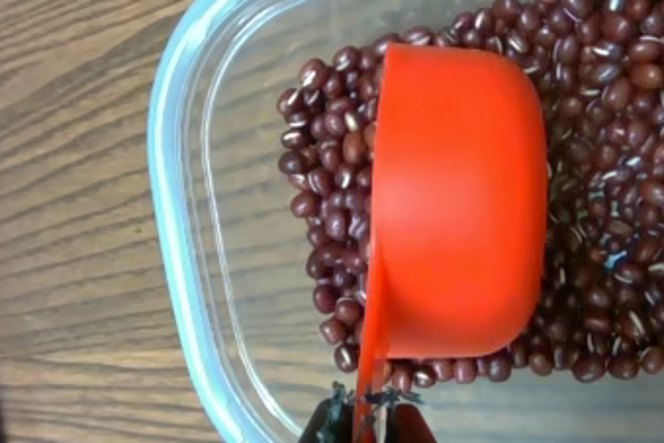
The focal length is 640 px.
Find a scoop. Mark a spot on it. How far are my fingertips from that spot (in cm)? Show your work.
Where the fingertips would meet: pixel (382, 434), depth ≈ 9.5 cm
Scoop: pixel (461, 138), depth ≈ 10.4 cm
Ahead = object depth - fingertip depth = 10.4 - 9.5 = 0.9 cm
Right of the fingertips ≈ 1.3 cm
Down from the fingertips ≈ -4.5 cm
Total distance = √(ahead² + right² + down²) = √(0.9² + 1.3² + (-4.5)²) = 4.8 cm
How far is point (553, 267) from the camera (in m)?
0.154
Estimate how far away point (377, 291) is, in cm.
9.8
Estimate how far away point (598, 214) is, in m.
0.148
